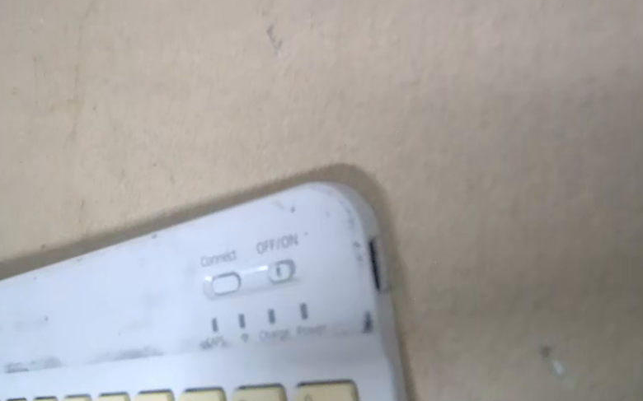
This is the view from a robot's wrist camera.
The distance from the camera to point <476, 268> is 0.10 m.
The depth of point <119, 338> is 0.13 m.
The picture puts point <21, 243> at a depth of 0.19 m.
Between point <105, 152> and point <218, 363>, the greater distance from the camera belongs to point <105, 152>.
Along the camera's viewing axis, point <251, 66> is 0.13 m out.
